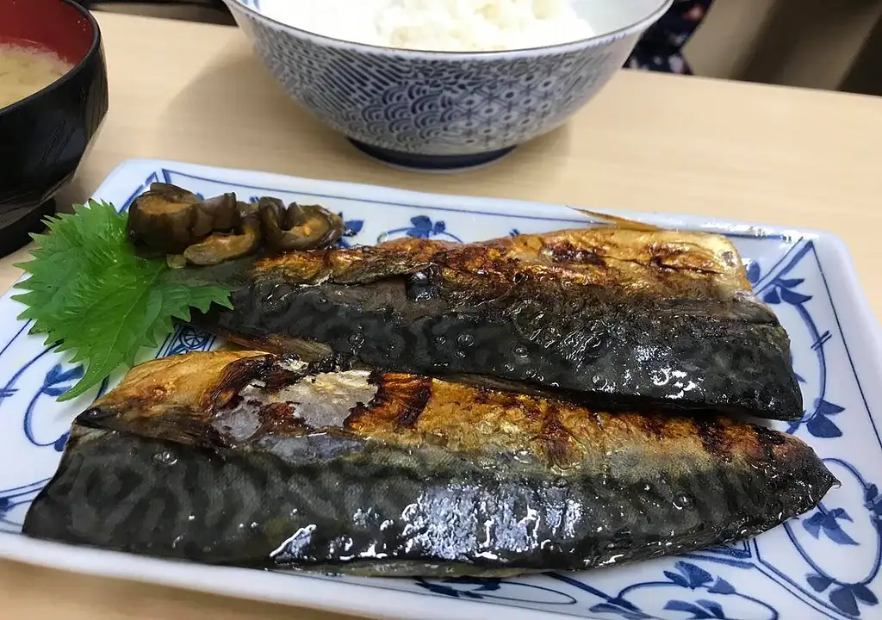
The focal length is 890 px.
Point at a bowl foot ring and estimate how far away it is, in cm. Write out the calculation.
Pixel: (431, 158)
Opposite edges: (350, 141), (507, 153)
Size in pixels = √((507 - 350)² + (153 - 141)²) = 157 px
Physical size ≈ 6.1 cm
Distance from the camera = focal length · physical size / size in pixels = 890 · 6.1 / 157 = 34.6 cm
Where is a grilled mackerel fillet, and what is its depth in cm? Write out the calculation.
Pixel: (400, 474)
Opposite edges: (61, 462), (827, 486)
Size in pixels = √((827 - 61)² + (486 - 462)²) = 766 px
Physical size ≈ 18.9 cm
Distance from the camera = focal length · physical size / size in pixels = 890 · 18.9 / 766 = 22.0 cm
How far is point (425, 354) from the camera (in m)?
0.247
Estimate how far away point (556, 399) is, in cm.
24.2
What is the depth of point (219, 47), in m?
0.426
